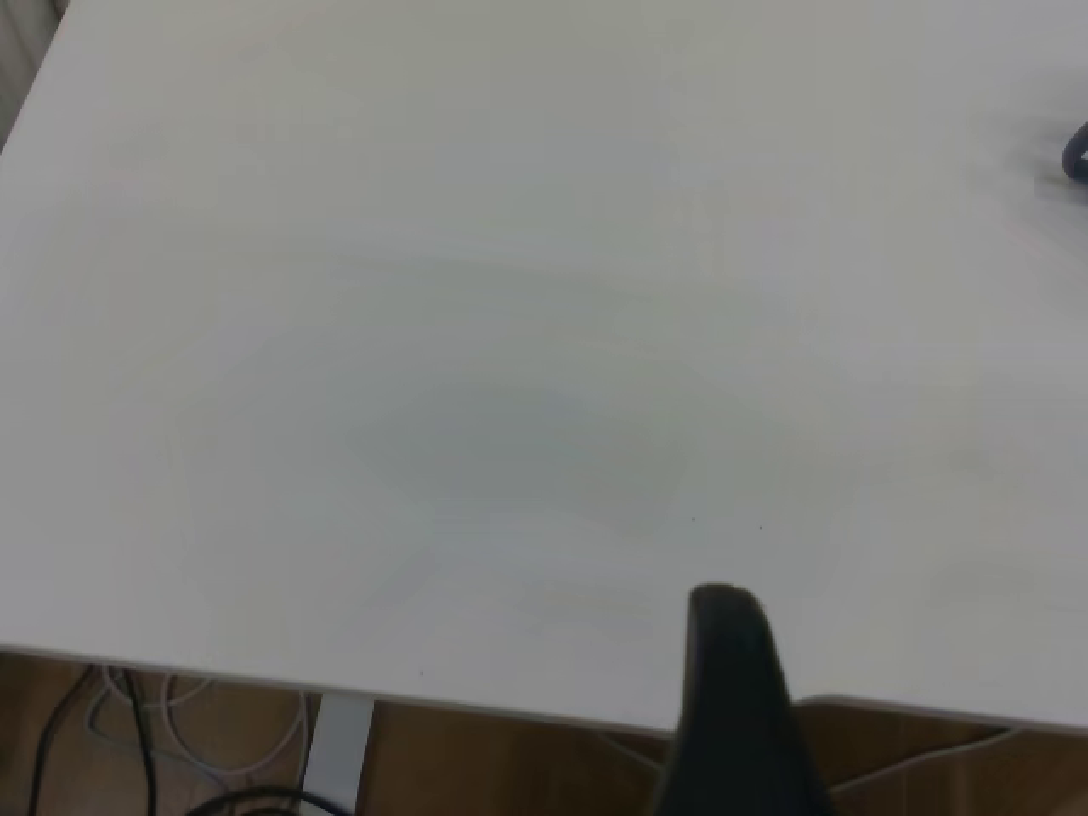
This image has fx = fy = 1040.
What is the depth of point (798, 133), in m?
0.582
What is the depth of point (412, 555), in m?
0.469
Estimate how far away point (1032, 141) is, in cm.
58.4
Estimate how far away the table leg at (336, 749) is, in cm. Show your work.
Real size ~ 6.4 cm
Endpoints: (311, 745), (363, 754)
Size in pixels = sqrt((363 - 311)**2 + (754 - 745)**2) = 53 px
Distance = focal length * real size / size in pixels = 1040 * 6.4 / 53 = 125.6 cm
